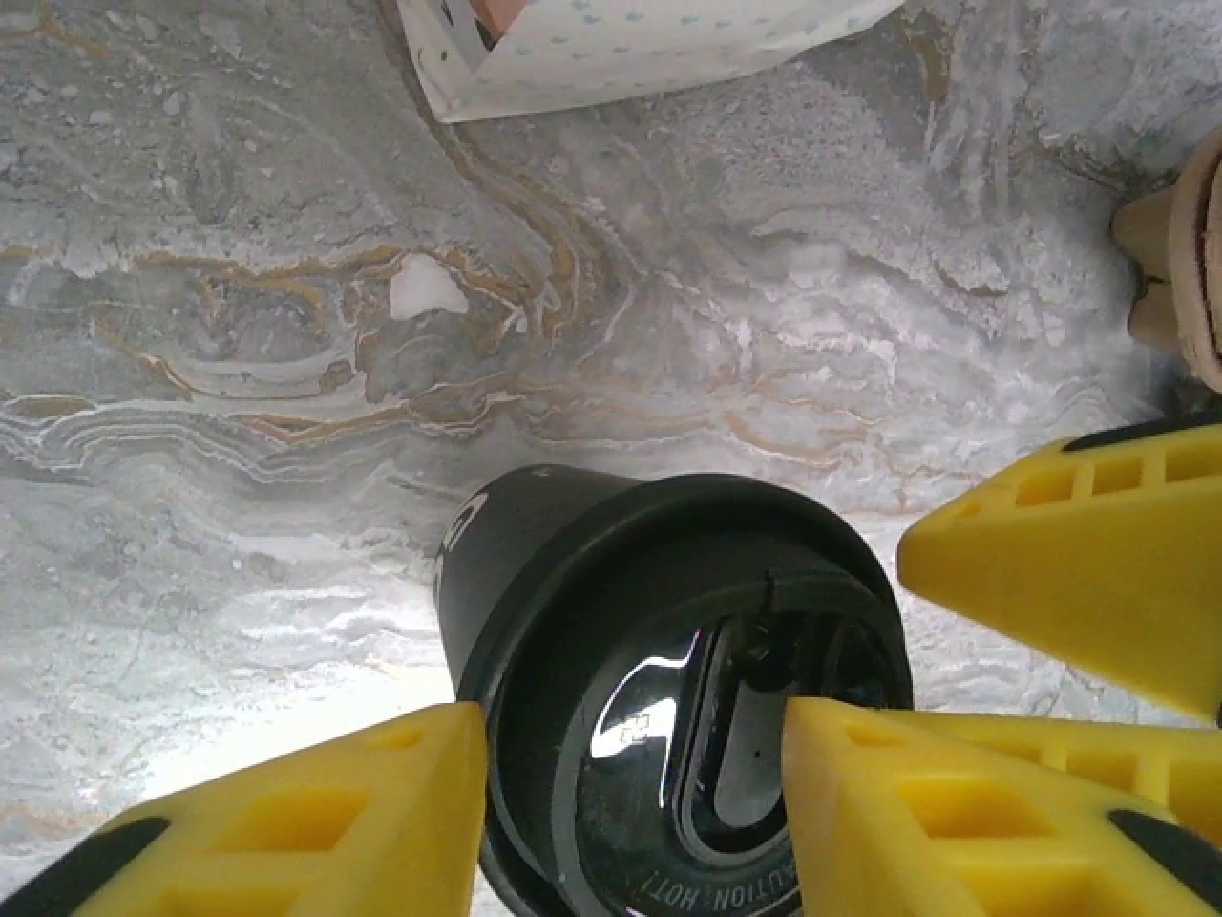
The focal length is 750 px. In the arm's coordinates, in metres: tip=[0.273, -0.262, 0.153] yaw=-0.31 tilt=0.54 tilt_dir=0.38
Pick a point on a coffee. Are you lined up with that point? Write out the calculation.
Coffee: at (631, 631)
Spot straight below the gripper: (584, 691)
Offset right in the picture: about 0.008 m
Offset up in the picture: about 0.008 m
Picture right, in the arm's axes = (cos(yaw), sin(yaw)) = (cos(-0.31), sin(-0.31)) = (0.952, -0.305)
Picture up, in the arm's axes = (-sin(yaw), cos(yaw)) = (0.305, 0.952)
Move = offset right * picture right + offset up * picture up = 0.008 * (0.952, -0.305) + 0.008 * (0.305, 0.952) = (0.010, 0.005) m
Goal = tip + move = (0.273, -0.262) + (0.010, 0.005) = (0.283, -0.257) m
Length of the move = sqrt(0.010^2 + 0.005^2) = 0.011 m
Lined up (within 0.02 m)? 0.011 < 0.02, so yes
